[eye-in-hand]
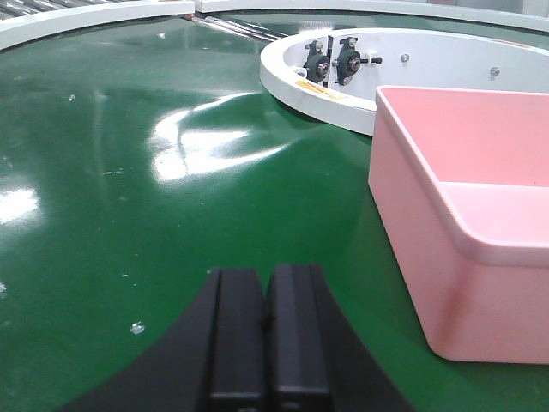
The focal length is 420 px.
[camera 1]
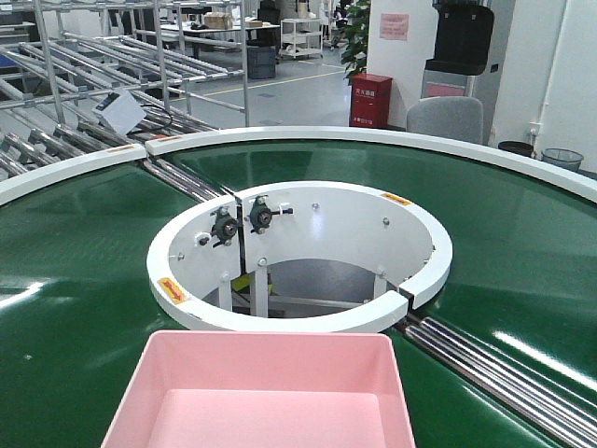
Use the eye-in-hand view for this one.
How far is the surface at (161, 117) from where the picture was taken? The surface at (161, 117) sits about 585 millimeters away.
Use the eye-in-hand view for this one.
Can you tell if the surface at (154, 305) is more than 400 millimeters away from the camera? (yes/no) no
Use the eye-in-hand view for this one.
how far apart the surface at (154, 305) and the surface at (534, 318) About 233 millimeters apart.
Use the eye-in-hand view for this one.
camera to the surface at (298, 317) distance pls The camera is 92 millimeters from the surface at (298, 317).
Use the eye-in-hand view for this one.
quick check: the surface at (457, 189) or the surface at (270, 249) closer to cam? That's the surface at (270, 249).
